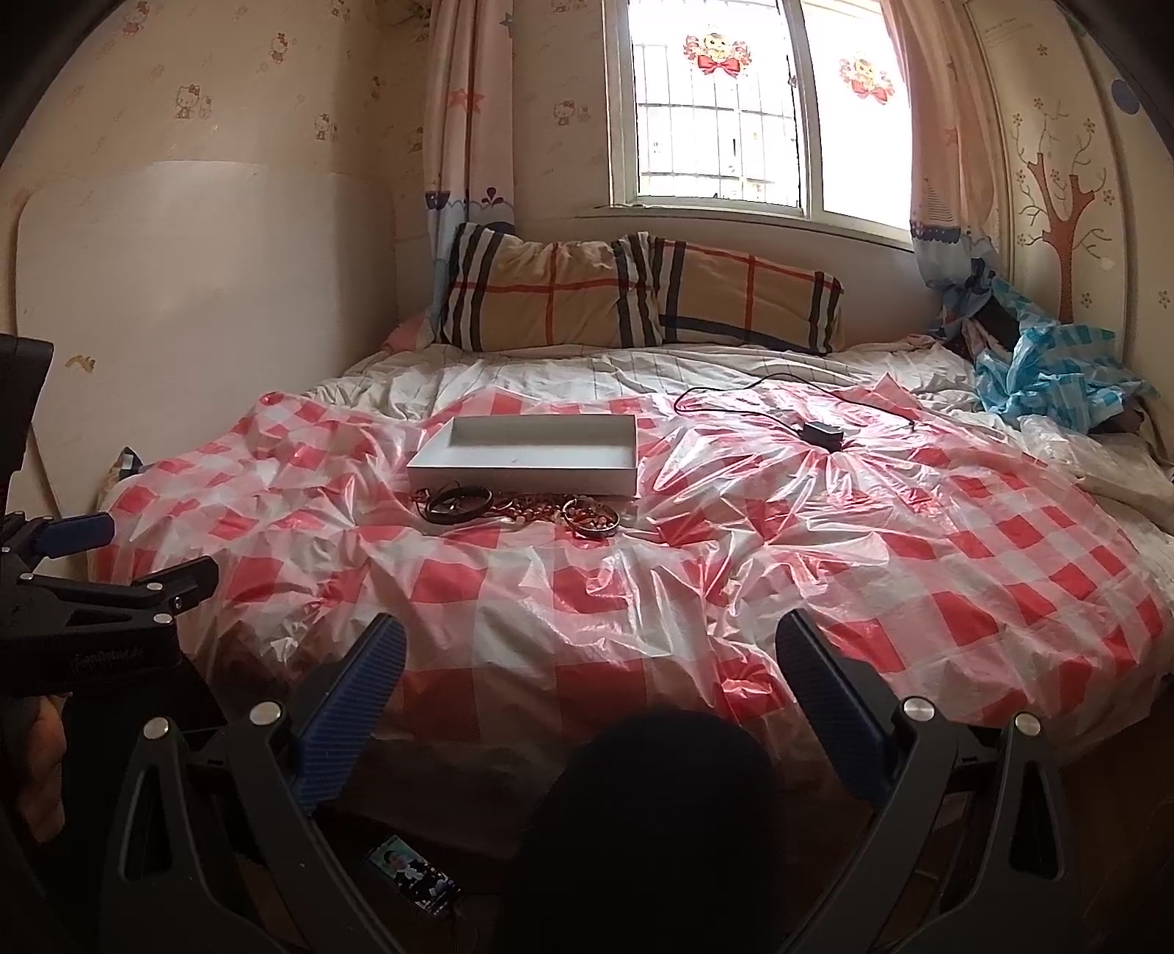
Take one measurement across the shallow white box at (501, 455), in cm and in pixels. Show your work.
Actual size ≈ 30.7 cm
Opposite edges: (415, 455), (635, 455)
Size in the image = 635 - 415 = 220 px
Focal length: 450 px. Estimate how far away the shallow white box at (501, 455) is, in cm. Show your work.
Depth = focal length × actual size / size in the image = 450 × 30.7 / 220 = 62.8 cm
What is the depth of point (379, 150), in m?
1.100
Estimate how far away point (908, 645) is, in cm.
25.8
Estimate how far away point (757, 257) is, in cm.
119.5
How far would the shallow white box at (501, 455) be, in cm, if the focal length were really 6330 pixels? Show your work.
Depth = focal length × actual size / size in the image = 6330 × 30.7 / 220 = 883.3 cm
